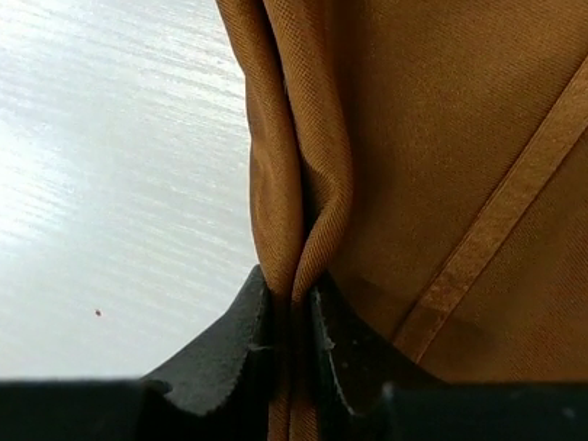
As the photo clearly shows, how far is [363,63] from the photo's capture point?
128 millimetres

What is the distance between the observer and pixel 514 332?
138 mm

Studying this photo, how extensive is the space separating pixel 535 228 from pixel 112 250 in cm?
11.9

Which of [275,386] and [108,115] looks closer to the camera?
[275,386]

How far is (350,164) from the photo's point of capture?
12.9 cm

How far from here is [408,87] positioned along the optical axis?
0.127 metres

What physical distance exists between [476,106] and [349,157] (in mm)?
30

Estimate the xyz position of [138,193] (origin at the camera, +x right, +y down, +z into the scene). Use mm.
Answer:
(-44, -8, 164)

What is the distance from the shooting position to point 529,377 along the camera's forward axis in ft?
0.462

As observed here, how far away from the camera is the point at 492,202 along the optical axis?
13.0 cm

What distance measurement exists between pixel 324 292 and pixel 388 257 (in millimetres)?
20

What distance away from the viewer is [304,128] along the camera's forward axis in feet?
0.409

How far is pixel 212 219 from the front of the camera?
0.159 meters

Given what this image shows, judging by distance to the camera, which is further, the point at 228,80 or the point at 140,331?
the point at 140,331

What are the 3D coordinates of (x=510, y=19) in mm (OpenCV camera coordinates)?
(45, -42, 117)

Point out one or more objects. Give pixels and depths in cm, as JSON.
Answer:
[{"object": "napkin", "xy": [533, 76], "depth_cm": 11.9}]

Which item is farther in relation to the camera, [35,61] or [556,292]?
[35,61]
